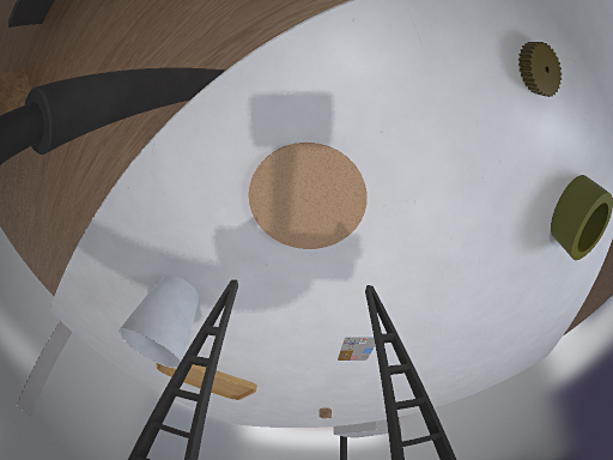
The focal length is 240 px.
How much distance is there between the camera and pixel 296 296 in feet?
0.91

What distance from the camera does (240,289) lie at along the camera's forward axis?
0.28 meters

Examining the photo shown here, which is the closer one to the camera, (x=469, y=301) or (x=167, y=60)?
(x=469, y=301)

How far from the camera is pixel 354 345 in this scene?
13.50 inches

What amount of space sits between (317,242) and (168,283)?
19.6cm

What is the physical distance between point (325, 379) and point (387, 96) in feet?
1.66

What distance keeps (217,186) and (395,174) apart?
15.4 centimetres

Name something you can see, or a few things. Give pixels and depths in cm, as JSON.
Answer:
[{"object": "tray", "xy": [218, 382], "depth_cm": 51.4}, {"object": "cup", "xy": [163, 321], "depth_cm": 21.4}, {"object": "coaster", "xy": [308, 195], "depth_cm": 19.7}, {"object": "card", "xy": [356, 349], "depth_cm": 35.0}]

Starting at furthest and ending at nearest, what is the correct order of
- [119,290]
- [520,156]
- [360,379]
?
1. [360,379]
2. [119,290]
3. [520,156]

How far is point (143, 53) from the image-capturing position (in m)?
0.67

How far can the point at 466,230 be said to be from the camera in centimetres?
21.2

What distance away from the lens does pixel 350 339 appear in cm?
33.2

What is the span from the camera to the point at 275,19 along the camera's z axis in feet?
2.08

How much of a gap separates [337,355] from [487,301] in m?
0.26

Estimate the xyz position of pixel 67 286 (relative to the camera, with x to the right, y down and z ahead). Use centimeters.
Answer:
(-56.9, 13.6, 35.3)

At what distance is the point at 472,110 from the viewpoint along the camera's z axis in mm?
146

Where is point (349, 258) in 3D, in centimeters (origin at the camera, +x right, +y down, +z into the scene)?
(4.3, 2.9, 23.9)
